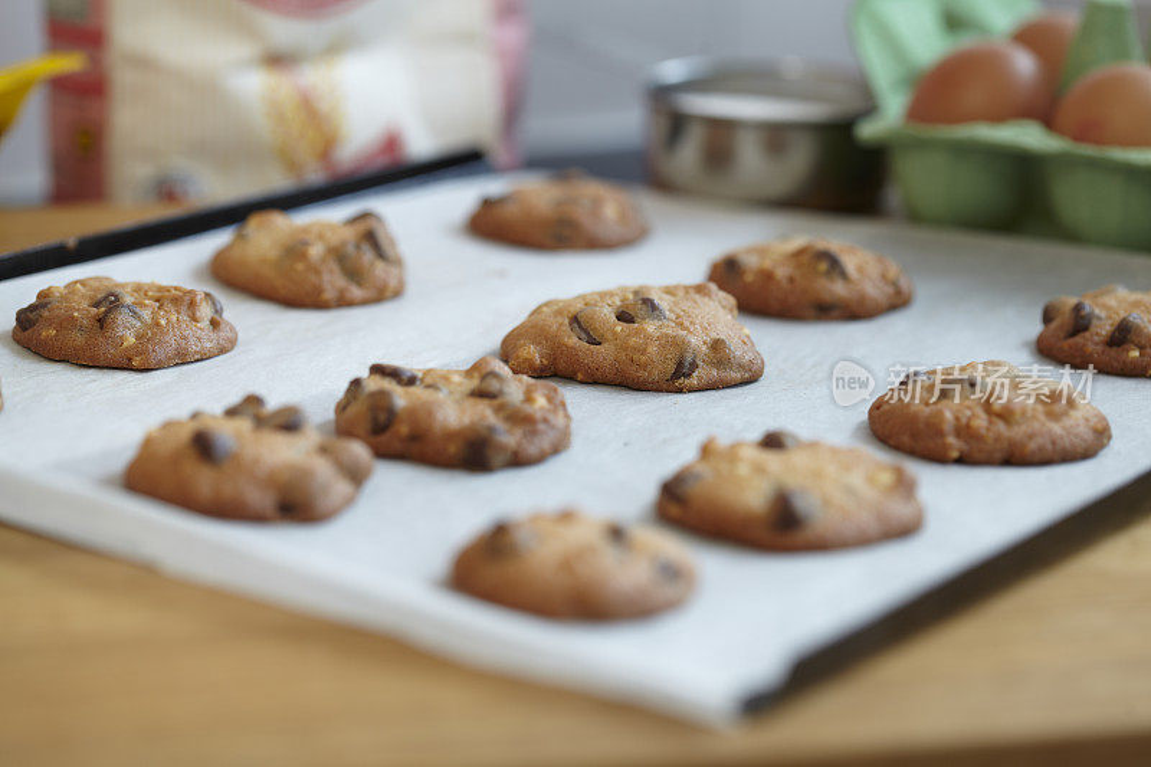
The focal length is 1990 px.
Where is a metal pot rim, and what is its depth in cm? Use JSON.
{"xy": [760, 105], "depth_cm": 72.6}
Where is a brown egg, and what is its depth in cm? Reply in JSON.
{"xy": [983, 87], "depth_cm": 65.3}
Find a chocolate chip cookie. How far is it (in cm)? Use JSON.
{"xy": [639, 340], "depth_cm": 53.7}
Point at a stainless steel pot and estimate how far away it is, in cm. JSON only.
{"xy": [763, 133], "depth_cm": 69.1}
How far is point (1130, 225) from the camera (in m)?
0.633
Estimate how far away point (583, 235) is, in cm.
63.6
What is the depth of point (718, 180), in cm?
70.0
